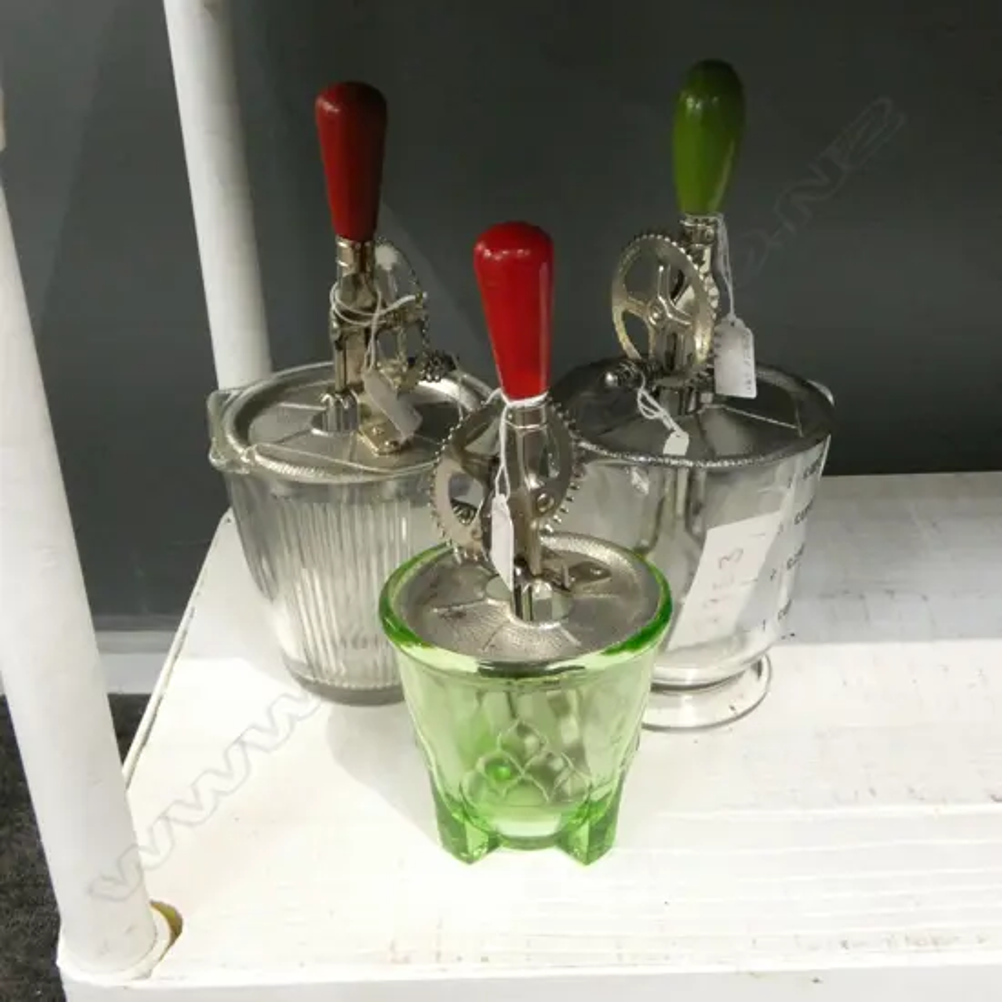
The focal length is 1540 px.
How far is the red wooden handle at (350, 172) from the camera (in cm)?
67.0
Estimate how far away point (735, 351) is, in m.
0.704
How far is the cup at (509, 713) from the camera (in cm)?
64.3
